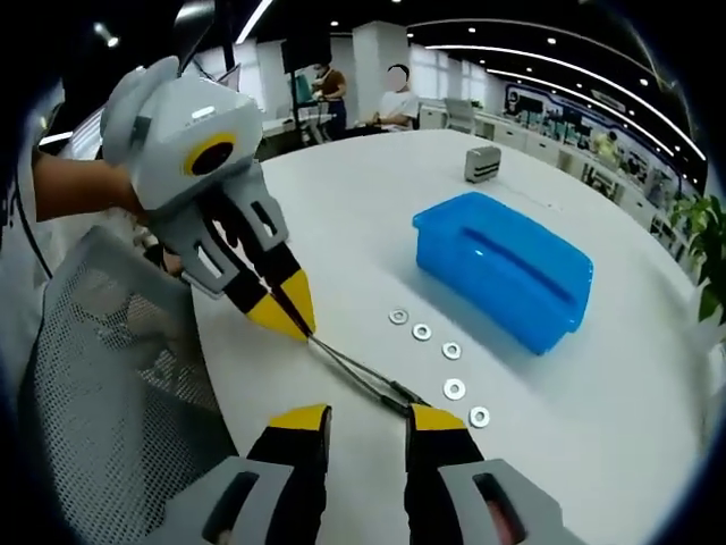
Input: Let me know the depth of pixel column 259, row 227. I need it in inches.
Output: 5.4 inches
Input: Let me know the depth of pixel column 281, row 226. I need it in inches.
Output: 5.8 inches
Input: Let me know the depth of pixel column 380, row 307. I need it in inches.
Output: 8.2 inches
Input: Let me know the depth of pixel column 374, row 343. I need it in inches.
Output: 7.2 inches
Input: Let me know the depth of pixel column 565, row 224. I need it in inches.
Output: 12.4 inches
Input: Let me know the depth of pixel column 542, row 422. I need it in inches.
Output: 4.8 inches
Input: For this image, determine the depth of pixel column 390, row 457. I need it in inches.
Output: 4.9 inches
